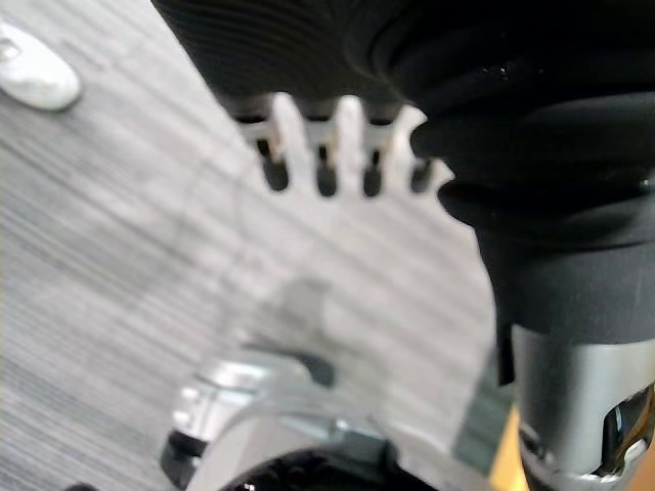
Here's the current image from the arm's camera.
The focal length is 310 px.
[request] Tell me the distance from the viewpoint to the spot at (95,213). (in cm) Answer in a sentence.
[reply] The distance between the lens and the spot at (95,213) is 50.7 cm.
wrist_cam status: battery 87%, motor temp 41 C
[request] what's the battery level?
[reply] 87%
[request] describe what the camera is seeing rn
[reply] A blurry downward view of a grey streaked floor, with black and silver robot parts in the foreground and a white shoe at the edge.
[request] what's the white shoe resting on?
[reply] the grey floor
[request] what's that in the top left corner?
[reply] a white shoe
